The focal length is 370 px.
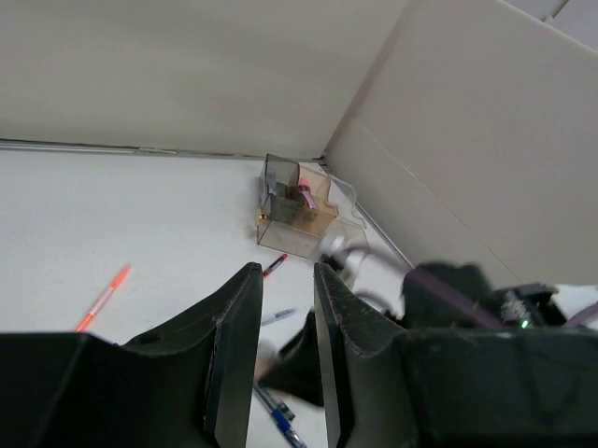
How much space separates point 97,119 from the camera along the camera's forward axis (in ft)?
2.179

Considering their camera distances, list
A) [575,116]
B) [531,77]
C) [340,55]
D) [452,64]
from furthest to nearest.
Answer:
1. [340,55]
2. [452,64]
3. [531,77]
4. [575,116]

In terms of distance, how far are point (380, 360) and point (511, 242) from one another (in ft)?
2.813

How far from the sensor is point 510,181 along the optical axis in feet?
2.507

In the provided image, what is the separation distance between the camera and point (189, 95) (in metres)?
0.734

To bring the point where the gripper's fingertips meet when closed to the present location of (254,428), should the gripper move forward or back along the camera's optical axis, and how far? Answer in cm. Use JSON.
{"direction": "forward", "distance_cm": 30.1}

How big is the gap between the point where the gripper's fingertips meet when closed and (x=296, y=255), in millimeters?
581

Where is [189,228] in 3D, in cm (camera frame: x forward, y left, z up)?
(64.5, 19.9, 0.2)

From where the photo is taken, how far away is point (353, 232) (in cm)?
80.7

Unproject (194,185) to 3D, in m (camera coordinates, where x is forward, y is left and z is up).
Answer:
(0.738, 0.216, 0.089)

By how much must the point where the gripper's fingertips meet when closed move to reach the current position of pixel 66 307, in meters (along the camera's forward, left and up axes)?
(0.299, 0.285, -0.081)

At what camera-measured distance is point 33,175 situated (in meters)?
0.567

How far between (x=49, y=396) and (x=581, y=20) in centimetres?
116.2

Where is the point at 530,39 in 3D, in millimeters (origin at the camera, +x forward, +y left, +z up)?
(705, -446, 370)

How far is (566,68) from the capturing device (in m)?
0.669

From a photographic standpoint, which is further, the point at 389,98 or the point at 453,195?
the point at 389,98

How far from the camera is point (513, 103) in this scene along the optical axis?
74.1 cm

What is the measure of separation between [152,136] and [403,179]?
24.03 inches

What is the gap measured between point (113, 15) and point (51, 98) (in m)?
0.172

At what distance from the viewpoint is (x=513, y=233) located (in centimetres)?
77.2

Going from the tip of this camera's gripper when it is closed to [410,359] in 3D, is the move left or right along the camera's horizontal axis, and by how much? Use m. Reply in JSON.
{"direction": "right", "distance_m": 0.016}

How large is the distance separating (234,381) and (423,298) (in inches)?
8.74

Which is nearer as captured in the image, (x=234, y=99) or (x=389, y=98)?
(x=234, y=99)

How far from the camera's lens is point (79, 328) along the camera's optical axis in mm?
434

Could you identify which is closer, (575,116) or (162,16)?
(162,16)

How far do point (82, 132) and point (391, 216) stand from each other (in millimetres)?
737

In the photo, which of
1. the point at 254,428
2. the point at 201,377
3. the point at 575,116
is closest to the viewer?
the point at 201,377
